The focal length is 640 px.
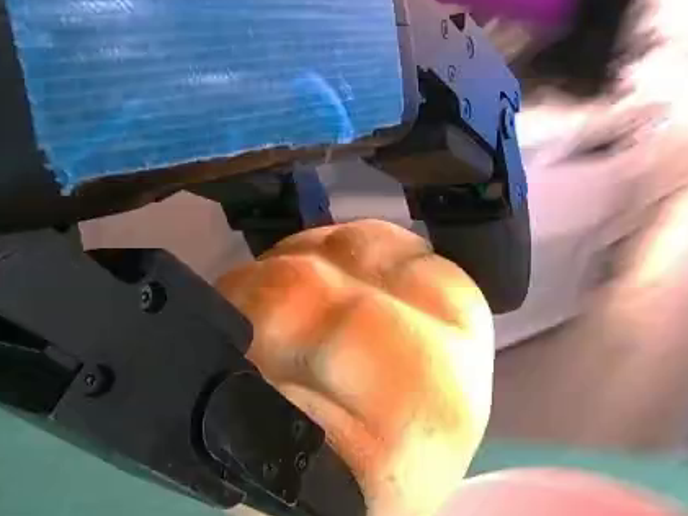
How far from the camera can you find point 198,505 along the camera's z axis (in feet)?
1.205

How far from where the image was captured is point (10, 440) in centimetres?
39.0

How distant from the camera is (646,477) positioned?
44.6cm

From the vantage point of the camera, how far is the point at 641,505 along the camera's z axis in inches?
11.18

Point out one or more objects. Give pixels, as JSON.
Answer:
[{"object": "roll", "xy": [370, 391]}]

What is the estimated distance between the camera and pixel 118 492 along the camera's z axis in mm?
368

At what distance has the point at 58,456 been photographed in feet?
1.263
